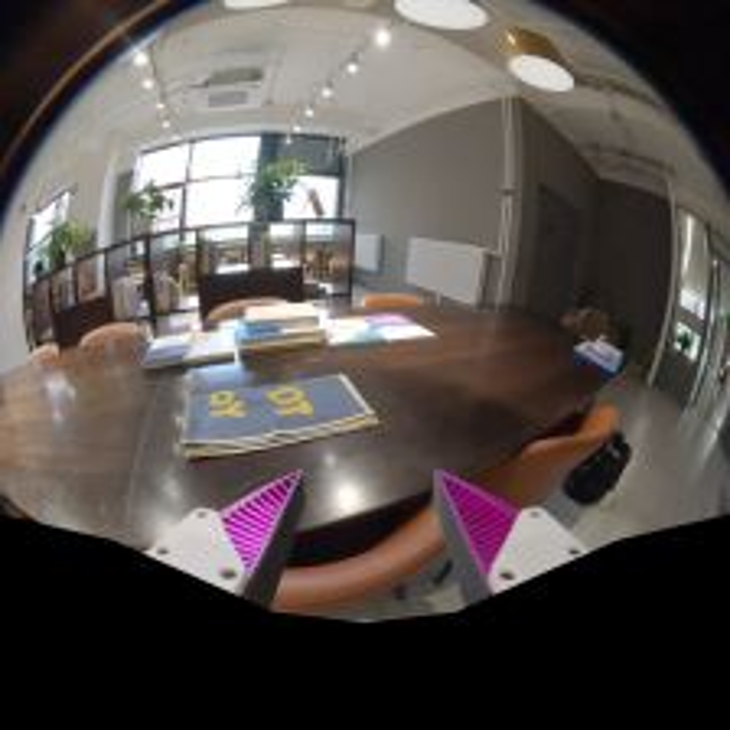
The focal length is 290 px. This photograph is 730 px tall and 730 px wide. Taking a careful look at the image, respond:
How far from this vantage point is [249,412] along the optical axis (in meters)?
0.504

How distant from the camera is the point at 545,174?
211.5cm

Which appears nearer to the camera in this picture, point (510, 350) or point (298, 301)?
point (510, 350)

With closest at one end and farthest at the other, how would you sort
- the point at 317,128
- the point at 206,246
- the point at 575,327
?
the point at 206,246, the point at 575,327, the point at 317,128

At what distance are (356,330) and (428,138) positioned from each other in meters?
3.715

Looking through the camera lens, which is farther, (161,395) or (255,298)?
(255,298)

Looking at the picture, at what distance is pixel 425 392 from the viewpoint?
2.137 feet

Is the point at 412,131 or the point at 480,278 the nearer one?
the point at 480,278

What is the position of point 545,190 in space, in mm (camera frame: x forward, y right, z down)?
(2211, 1999, -1923)

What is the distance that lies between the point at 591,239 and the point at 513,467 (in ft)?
14.806

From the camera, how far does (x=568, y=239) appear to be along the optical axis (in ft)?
8.804

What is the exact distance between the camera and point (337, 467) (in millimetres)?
426

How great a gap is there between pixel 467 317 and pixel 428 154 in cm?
319.8

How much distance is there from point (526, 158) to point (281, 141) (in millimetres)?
4953

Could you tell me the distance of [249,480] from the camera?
0.379 m

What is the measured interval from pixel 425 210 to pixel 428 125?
137.6cm

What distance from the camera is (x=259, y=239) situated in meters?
1.662

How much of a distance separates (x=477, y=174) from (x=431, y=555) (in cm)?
341.2

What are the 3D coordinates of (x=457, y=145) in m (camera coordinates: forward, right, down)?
(2.548, 1.123, -2.667)

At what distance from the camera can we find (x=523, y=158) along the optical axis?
192.3 centimetres

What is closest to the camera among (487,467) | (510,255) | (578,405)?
(487,467)

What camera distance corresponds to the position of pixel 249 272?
5.562 ft

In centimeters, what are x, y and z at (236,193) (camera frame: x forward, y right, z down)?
(465.0, -266.5, -350.7)
